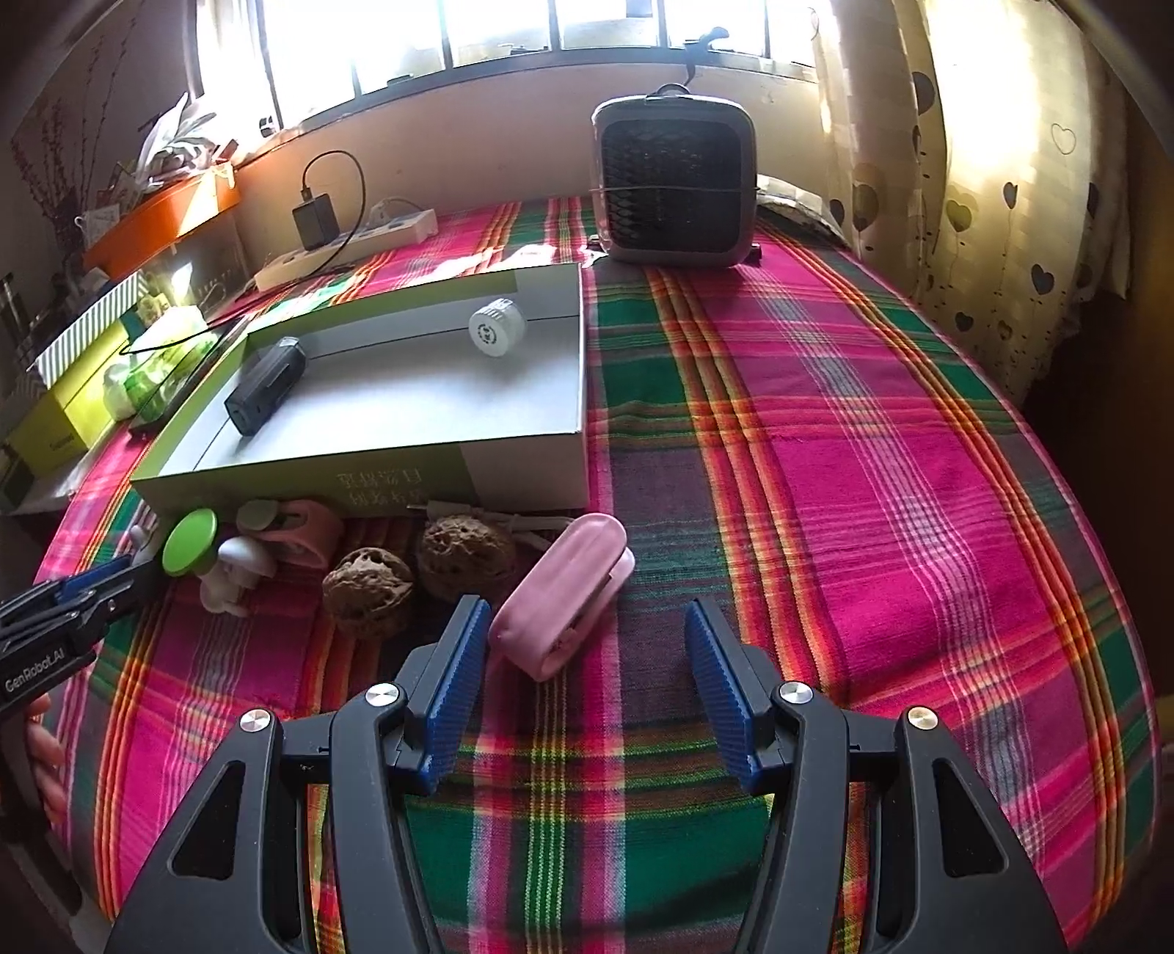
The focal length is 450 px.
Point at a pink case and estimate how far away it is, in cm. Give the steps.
Location: (562, 602)
Endpoints: (513, 663), (620, 523)
Apparent size = sqrt((620 - 513)**2 + (663 - 523)**2) = 176 px
True size ~ 4.7 cm
Depth = focal length * true size / apparent size = 450 * 4.7 / 176 = 12.0 cm
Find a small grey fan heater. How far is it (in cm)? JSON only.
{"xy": [676, 184], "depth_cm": 24.6}
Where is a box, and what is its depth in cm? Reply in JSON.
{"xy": [416, 398], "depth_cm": 21.3}
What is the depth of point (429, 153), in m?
0.452
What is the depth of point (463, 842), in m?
0.089
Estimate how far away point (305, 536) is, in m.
0.138
